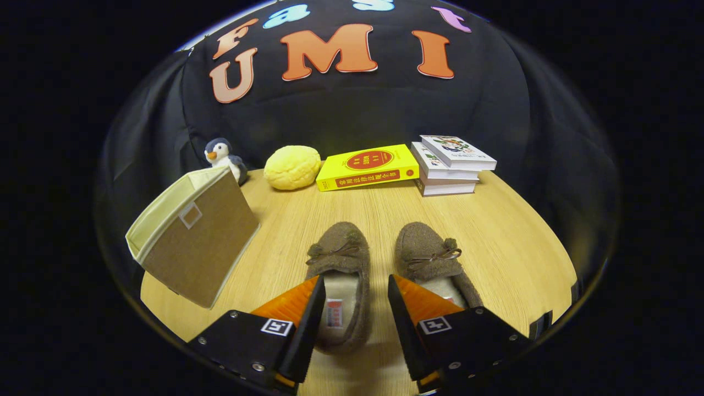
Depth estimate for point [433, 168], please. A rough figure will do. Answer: Roughly 41 centimeters
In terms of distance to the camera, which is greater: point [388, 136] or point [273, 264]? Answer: Point [388, 136]
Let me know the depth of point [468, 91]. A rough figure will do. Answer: Roughly 49 centimeters
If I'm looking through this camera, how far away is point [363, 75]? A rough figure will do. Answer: Roughly 48 centimeters
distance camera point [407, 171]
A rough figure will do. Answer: Roughly 43 centimeters
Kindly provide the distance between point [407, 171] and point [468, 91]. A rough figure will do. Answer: Roughly 56 centimeters
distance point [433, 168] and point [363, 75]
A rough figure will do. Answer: Roughly 46 centimeters
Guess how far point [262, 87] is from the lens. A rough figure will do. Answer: Roughly 49 centimeters
